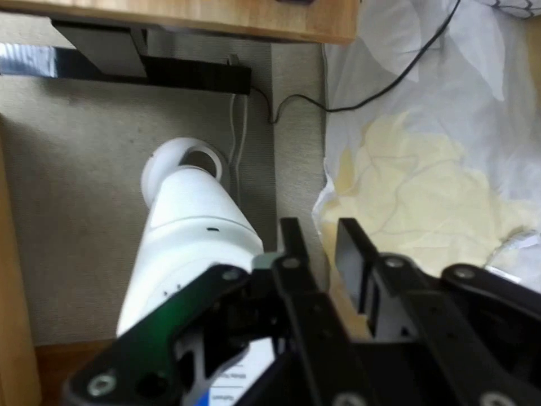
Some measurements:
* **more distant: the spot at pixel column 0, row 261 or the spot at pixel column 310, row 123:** The spot at pixel column 0, row 261.
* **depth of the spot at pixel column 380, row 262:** 13.3 centimetres.
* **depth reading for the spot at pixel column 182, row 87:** 102.2 centimetres.
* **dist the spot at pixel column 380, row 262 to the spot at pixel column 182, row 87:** 97.4 centimetres.
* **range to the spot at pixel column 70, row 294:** 114.0 centimetres.
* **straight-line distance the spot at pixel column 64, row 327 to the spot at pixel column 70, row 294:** 10.2 centimetres.
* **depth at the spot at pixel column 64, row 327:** 114.8 centimetres.
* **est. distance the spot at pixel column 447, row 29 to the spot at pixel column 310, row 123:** 30.0 centimetres.
